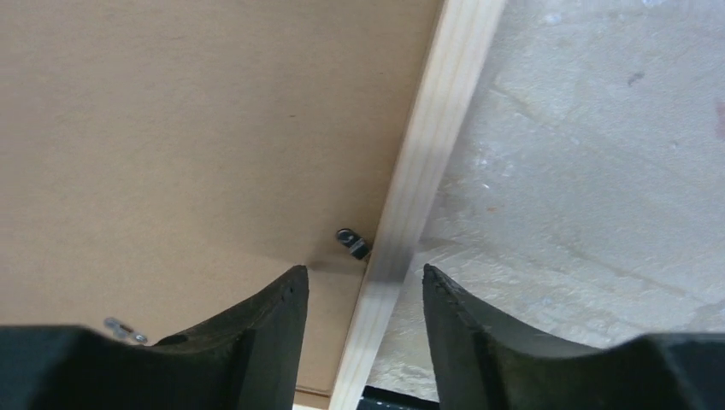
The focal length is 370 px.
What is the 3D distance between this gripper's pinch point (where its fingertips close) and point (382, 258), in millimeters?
15

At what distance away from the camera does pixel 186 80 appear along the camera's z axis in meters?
0.129

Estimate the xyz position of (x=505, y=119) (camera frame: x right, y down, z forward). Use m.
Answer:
(0.047, -0.032, 0.128)

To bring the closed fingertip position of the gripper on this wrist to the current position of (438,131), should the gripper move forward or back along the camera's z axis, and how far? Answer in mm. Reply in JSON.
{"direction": "back", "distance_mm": 18}

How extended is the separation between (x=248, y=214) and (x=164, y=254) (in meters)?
0.050

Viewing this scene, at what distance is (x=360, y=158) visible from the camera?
0.140 meters

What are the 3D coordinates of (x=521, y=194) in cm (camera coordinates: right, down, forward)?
(5.9, -0.6, 14.3)

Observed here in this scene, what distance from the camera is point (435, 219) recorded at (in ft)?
0.498

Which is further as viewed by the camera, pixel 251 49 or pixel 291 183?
pixel 291 183

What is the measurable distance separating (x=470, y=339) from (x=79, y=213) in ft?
0.575

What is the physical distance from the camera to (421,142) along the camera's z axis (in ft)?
0.435

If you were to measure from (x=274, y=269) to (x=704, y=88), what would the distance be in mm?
174

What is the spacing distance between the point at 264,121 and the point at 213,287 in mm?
92

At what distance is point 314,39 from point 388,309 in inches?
4.59

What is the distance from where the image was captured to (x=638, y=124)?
126 mm

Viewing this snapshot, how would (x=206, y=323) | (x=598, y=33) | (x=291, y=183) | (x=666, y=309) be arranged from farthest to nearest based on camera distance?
1. (x=666, y=309)
2. (x=291, y=183)
3. (x=598, y=33)
4. (x=206, y=323)

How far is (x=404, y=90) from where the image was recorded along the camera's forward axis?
12.6 cm

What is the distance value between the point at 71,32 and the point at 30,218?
94 millimetres

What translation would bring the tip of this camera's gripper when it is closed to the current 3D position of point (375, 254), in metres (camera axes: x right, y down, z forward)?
(0.005, -0.007, 0.010)

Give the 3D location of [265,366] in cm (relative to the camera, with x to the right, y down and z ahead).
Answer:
(-2.3, 3.5, 8.3)

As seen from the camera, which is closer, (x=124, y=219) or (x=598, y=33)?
(x=598, y=33)

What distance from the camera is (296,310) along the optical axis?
11.9cm

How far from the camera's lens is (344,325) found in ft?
0.615

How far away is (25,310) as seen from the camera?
20.0 cm

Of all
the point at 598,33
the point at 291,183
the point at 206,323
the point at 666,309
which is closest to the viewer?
the point at 206,323

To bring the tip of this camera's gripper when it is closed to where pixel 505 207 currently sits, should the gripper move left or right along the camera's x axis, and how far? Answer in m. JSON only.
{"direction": "right", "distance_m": 0.056}

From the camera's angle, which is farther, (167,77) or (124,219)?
(124,219)
